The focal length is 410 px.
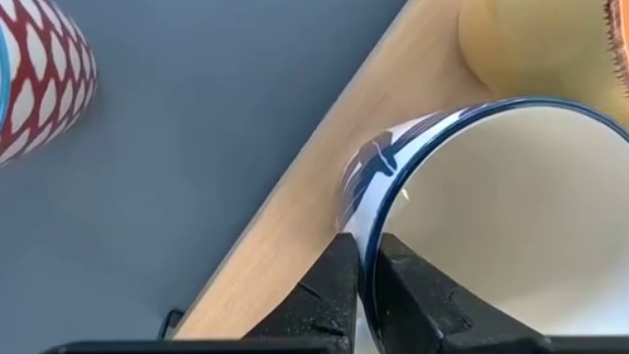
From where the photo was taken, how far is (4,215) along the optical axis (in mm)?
230

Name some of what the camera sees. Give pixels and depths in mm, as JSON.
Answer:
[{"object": "wooden strip", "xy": [299, 225], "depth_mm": 209}]

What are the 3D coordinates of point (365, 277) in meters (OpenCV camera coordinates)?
(0.012, 0.023, 0.094)

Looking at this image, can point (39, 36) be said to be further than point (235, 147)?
No

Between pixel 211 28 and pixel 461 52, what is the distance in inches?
5.20

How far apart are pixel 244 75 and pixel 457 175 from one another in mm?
138

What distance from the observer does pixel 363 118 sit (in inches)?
8.04

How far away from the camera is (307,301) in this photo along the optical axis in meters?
0.069

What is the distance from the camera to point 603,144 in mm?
105

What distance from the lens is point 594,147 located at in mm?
107

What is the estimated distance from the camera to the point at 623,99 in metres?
0.109

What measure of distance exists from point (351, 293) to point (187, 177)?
0.185 metres

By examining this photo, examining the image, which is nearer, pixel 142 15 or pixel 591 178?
pixel 591 178

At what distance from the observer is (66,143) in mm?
228

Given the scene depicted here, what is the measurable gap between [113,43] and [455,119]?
19.5cm

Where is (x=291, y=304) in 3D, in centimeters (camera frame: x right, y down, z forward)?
(-0.4, 2.1, 6.9)

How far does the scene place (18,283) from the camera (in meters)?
0.238

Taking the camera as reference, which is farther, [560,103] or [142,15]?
[142,15]
